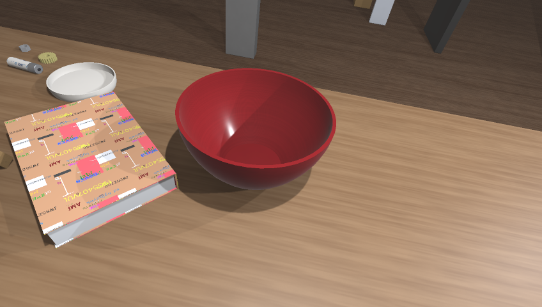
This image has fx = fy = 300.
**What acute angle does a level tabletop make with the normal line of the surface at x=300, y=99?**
15 degrees.

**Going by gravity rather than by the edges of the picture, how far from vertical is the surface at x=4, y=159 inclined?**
0 degrees.

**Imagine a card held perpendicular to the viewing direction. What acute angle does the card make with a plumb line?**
45 degrees.

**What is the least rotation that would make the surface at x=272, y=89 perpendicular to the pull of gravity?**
75 degrees.

